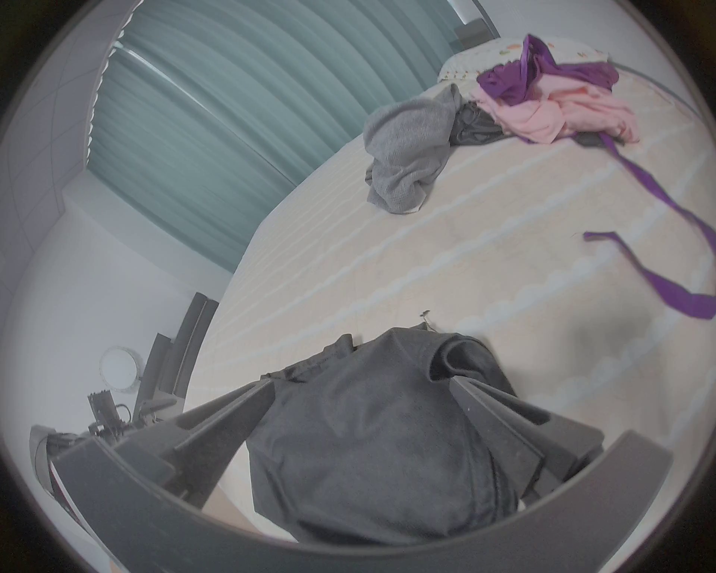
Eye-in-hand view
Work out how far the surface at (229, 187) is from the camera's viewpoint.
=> 141.4 cm.
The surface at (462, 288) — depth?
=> 16.5 cm.
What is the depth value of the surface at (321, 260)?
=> 36.8 cm.
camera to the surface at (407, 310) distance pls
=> 19.3 cm.
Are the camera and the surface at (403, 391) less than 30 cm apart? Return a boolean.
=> True
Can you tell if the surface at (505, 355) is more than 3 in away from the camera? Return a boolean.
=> True
